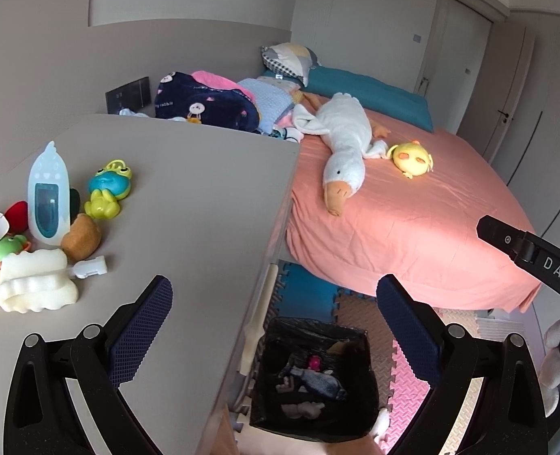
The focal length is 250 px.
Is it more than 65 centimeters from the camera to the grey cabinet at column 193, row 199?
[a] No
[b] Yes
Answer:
a
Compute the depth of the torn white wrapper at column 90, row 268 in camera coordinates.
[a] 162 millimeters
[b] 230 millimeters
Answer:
a
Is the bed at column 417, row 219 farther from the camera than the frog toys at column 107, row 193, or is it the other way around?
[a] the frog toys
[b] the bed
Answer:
b
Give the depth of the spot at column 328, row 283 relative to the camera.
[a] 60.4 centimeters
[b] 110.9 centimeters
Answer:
b
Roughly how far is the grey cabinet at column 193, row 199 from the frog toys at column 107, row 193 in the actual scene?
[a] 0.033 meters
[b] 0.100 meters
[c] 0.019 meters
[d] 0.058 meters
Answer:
b
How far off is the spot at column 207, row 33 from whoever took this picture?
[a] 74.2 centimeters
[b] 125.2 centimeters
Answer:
a
